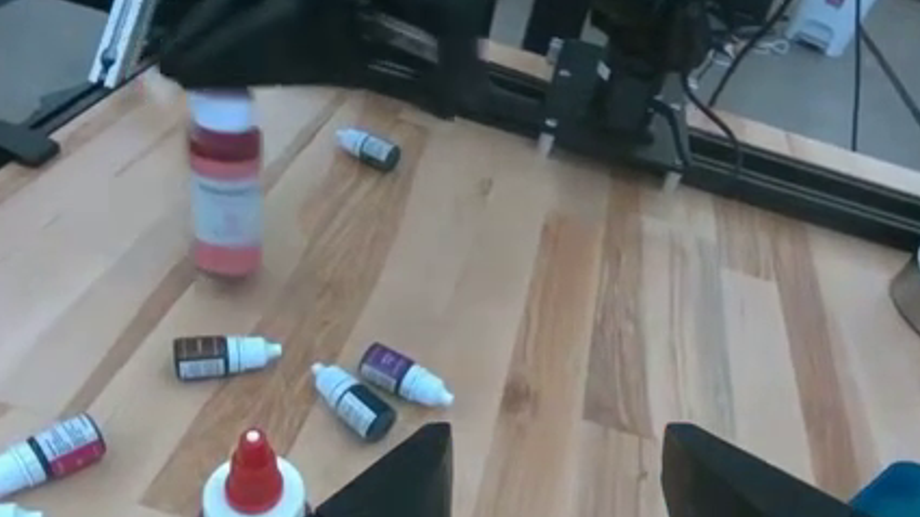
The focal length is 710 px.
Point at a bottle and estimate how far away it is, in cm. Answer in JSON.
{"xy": [226, 139], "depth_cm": 32.5}
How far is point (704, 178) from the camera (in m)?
0.58
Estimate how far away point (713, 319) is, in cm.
46.0
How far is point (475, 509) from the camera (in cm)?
31.7
